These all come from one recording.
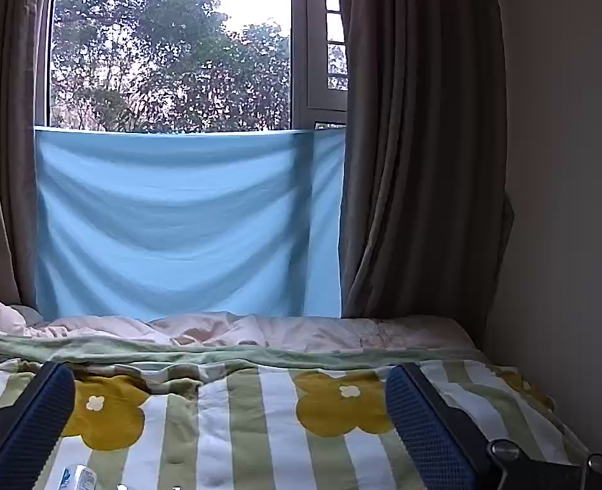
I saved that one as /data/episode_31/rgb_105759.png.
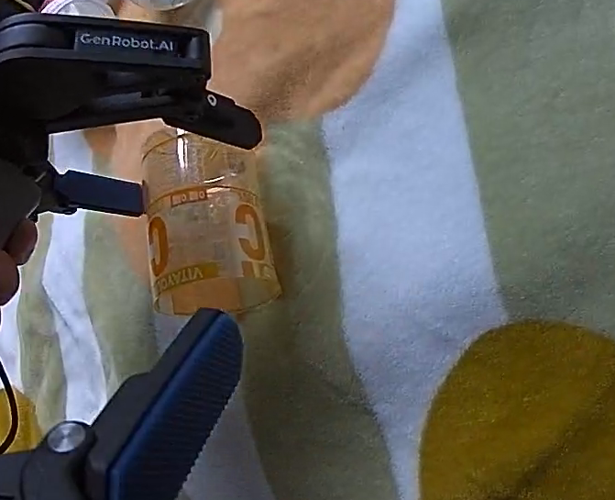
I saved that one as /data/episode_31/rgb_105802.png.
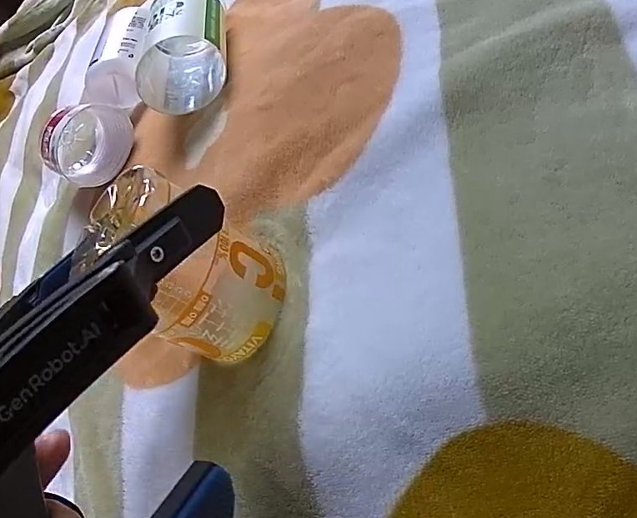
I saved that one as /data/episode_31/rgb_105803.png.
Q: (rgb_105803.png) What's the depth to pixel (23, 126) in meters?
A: The z-distance from the camera to pixel (23, 126) is 0.620 m.
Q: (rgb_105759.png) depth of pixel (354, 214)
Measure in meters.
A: Pixel (354, 214) appears at a camera distance of 1.161 m.
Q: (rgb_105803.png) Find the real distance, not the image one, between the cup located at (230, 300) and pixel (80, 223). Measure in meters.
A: The actual distance between the cup located at (230, 300) and pixel (80, 223) is close to 0.272 m.
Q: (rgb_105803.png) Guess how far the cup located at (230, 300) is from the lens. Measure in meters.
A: The distance from the camera to the cup located at (230, 300) comes out to 0.199 m.
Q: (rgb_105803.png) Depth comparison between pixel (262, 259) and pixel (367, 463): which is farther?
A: Comparing pixel (367, 463) and pixel (262, 259), the more distant object is pixel (262, 259).
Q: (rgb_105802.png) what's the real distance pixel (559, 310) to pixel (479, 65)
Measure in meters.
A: The distance of pixel (559, 310) from pixel (479, 65) is about 0.100 m.
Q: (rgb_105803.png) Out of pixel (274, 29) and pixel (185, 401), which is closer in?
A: Looking at pixel (274, 29) and pixel (185, 401), what sits nearer the lens is pixel (185, 401).
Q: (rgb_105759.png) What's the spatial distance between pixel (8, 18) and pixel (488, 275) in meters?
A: As the crow flies, pixel (8, 18) to pixel (488, 275) is 1.716 m.
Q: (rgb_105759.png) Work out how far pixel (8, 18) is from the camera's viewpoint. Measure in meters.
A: Measured from the camera, pixel (8, 18) is 0.757 m away.
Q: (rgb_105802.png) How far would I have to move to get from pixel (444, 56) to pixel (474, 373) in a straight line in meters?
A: As the crow flies, pixel (444, 56) to pixel (474, 373) is 0.128 m.
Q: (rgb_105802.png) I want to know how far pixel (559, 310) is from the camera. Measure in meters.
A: Relative to the camera, pixel (559, 310) sits at a depth of 0.179 m.
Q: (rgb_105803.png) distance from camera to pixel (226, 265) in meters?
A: Pixel (226, 265) appears at a camera distance of 0.197 m.
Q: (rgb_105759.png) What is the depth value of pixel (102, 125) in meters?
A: Pixel (102, 125) lies at roughly 1.086 m from the camera.
